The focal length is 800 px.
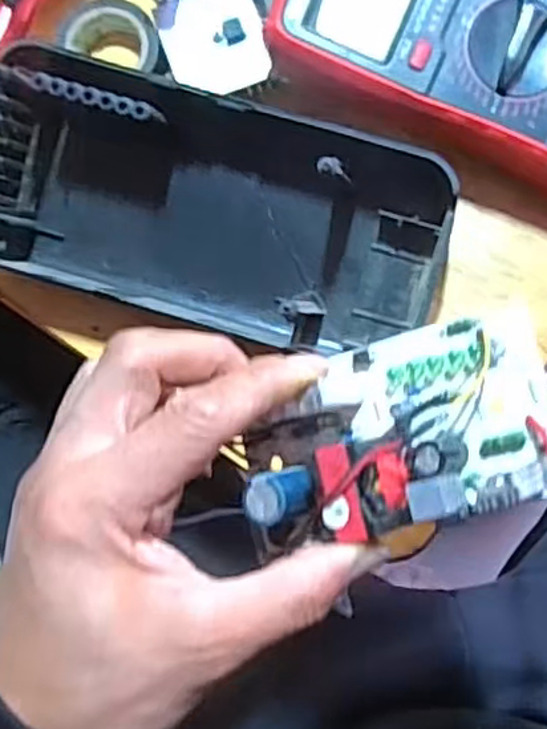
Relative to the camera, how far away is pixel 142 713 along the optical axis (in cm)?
24.4

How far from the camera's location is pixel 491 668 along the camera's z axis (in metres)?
0.446

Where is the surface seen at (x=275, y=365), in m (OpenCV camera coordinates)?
(0.002, 0.001, 0.270)

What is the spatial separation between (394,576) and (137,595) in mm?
677

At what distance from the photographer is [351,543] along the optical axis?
259 millimetres

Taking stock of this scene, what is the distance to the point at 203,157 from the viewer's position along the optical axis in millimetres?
387

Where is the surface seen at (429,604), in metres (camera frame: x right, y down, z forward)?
(0.100, 0.152, 0.489)

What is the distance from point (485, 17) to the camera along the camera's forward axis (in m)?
0.342

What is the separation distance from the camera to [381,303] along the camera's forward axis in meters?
0.376

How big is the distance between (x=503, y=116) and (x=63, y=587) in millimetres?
258

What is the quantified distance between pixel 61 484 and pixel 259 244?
6.88 inches

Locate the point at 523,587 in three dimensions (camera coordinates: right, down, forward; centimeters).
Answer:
(16.5, 14.7, 50.1)

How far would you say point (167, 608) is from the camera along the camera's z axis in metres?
0.243

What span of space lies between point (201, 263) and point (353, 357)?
5.02 inches

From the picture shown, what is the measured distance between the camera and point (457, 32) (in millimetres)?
343

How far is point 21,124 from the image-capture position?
39.8 centimetres

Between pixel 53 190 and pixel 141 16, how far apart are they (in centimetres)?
9.4
